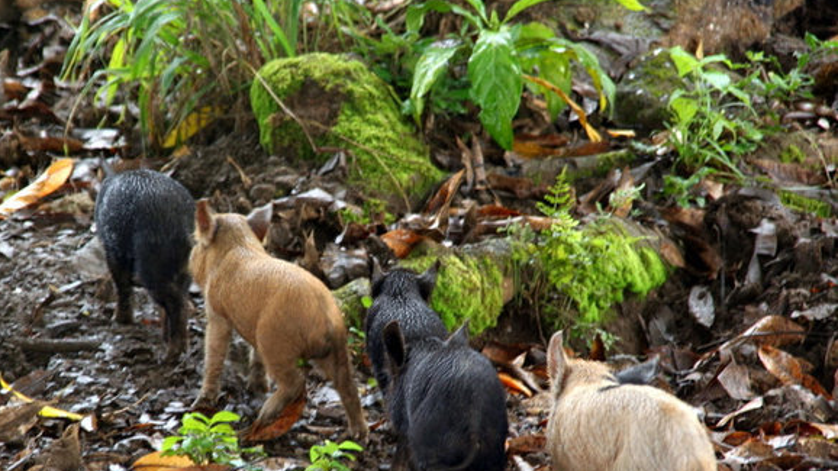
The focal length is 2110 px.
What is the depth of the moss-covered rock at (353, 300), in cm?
1086.7
